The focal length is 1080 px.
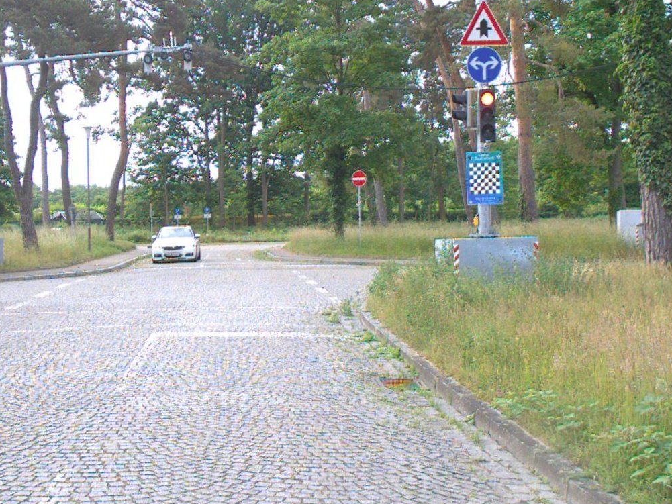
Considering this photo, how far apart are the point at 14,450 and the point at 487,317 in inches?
236

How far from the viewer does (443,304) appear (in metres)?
14.0

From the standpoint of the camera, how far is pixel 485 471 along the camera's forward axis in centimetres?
724

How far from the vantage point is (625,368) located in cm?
716

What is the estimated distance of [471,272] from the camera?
56.5 ft

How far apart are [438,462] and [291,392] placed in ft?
9.24

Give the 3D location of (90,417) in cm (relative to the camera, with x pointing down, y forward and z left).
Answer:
(123, 831, 190)

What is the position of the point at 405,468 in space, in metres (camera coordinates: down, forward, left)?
(1.31, 6.99, -0.44)

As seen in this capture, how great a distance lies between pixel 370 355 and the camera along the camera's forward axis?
12.8 m

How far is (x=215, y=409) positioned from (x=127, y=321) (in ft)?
27.0

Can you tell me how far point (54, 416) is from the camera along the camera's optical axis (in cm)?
840

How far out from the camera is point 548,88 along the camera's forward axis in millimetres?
40521

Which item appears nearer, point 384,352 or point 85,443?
point 85,443

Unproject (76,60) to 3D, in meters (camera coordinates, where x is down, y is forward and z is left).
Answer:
(-5.98, 34.86, 8.49)

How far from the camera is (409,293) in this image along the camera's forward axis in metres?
15.9

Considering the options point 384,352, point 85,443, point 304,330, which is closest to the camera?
point 85,443

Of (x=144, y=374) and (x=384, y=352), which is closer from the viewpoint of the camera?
(x=144, y=374)

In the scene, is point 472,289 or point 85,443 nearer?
point 85,443

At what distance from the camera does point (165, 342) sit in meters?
13.7

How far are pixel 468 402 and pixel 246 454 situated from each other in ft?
9.55

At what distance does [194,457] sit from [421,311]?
7.50 meters

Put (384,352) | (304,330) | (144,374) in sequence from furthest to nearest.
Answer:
(304,330), (384,352), (144,374)

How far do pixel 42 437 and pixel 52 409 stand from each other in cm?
114
